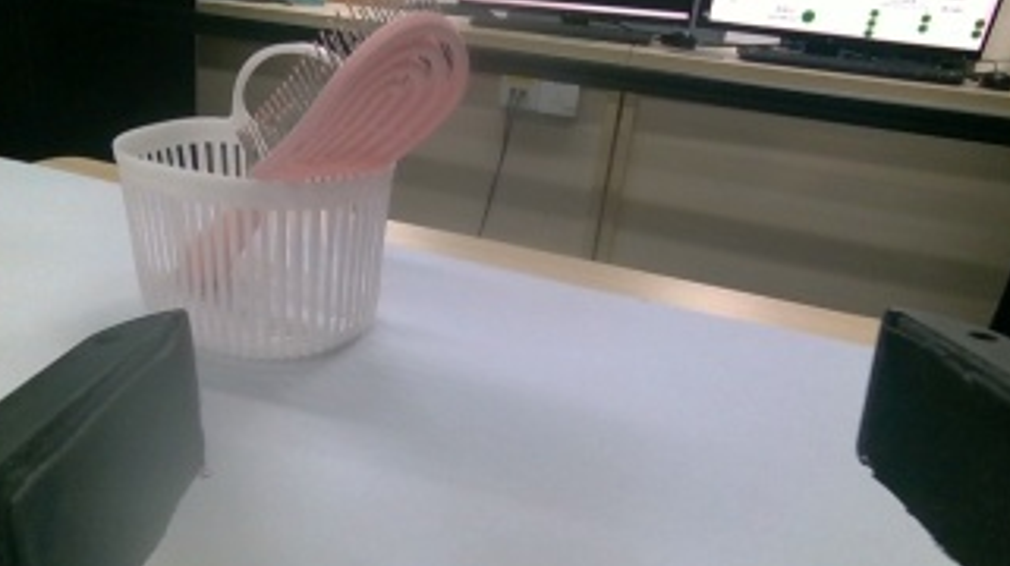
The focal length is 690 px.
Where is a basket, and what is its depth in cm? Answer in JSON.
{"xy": [259, 249], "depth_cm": 30.4}
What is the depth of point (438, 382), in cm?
32.8
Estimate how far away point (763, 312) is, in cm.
49.2
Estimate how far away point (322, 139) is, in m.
0.276
